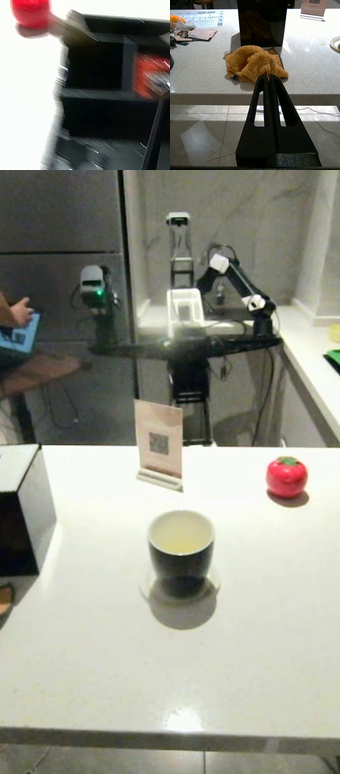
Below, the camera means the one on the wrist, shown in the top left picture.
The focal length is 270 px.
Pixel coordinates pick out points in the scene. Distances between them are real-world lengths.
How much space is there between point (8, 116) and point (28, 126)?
2.9cm

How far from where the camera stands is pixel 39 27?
49.7 centimetres

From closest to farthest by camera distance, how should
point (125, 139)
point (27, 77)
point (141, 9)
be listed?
1. point (125, 139)
2. point (27, 77)
3. point (141, 9)

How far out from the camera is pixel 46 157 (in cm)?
33.0

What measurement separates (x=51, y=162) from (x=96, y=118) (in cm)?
7.0

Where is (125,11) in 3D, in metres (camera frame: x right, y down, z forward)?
(0.076, -0.137, 0.524)

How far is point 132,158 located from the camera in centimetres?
31.9

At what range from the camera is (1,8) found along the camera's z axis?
0.544 metres

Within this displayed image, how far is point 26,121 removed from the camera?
0.366 meters

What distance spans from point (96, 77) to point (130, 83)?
0.074 meters

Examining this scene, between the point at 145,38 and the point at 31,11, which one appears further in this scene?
the point at 31,11

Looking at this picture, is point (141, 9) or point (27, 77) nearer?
point (27, 77)

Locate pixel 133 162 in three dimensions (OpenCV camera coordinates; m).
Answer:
(0.056, 0.091, 0.316)

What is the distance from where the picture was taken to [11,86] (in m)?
0.406

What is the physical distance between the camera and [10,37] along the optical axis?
1.589ft

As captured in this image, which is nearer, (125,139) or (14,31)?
(125,139)

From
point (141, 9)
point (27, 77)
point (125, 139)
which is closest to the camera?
point (125, 139)

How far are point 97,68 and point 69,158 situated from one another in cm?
12.1

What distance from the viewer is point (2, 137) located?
0.352m

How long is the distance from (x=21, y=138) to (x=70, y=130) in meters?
0.057

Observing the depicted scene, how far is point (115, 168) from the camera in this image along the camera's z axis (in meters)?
0.314

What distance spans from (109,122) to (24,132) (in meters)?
0.103

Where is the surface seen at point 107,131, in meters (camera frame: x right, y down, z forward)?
(0.027, 0.057, 0.336)
